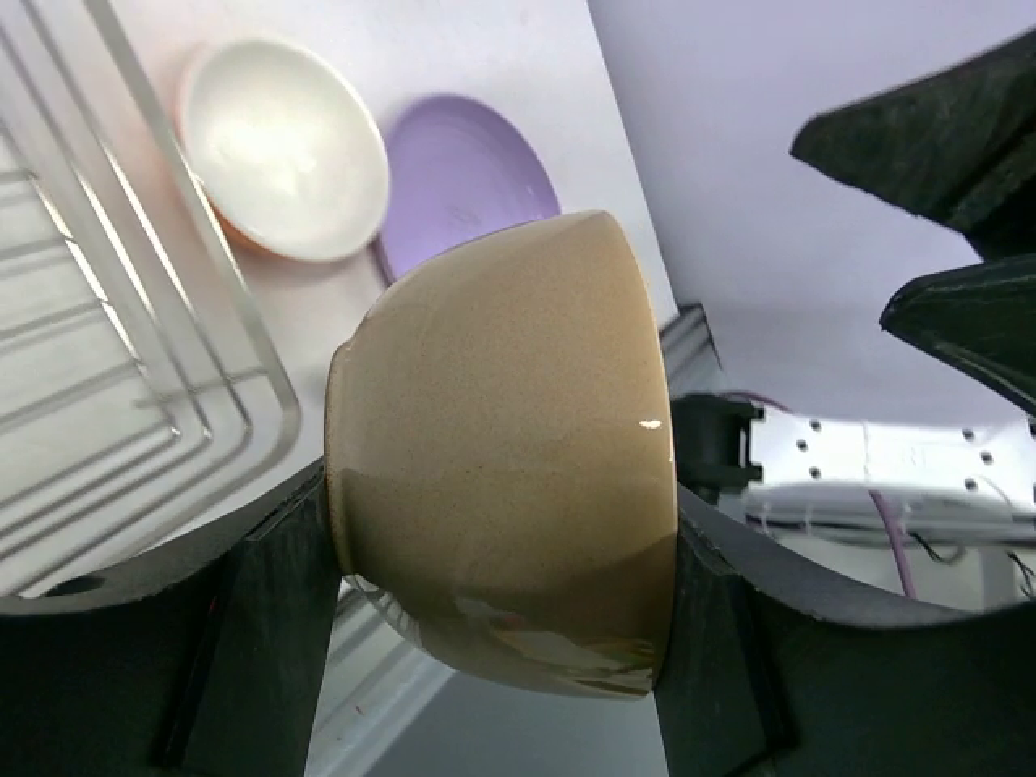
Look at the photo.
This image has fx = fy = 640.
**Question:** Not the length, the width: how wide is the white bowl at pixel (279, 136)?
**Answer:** Looks like 10.0 cm.

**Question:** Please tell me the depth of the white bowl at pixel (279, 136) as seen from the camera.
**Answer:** Roughly 37.3 cm from the viewpoint.

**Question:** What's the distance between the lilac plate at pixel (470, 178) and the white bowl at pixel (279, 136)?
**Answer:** About 16.2 cm.

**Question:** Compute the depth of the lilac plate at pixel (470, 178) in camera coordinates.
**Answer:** I'd say 49.6 cm.

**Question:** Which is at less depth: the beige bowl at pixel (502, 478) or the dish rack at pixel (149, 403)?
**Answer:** The nearer one is the beige bowl.

